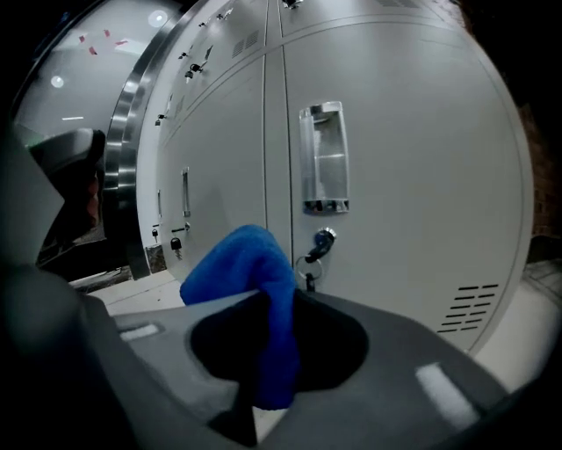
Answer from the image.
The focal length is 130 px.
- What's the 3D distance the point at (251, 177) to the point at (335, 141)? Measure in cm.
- 10.0 cm
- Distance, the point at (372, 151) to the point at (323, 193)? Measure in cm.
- 5.6 cm
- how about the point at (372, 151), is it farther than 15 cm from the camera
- nope
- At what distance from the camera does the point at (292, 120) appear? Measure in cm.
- 11.7 cm
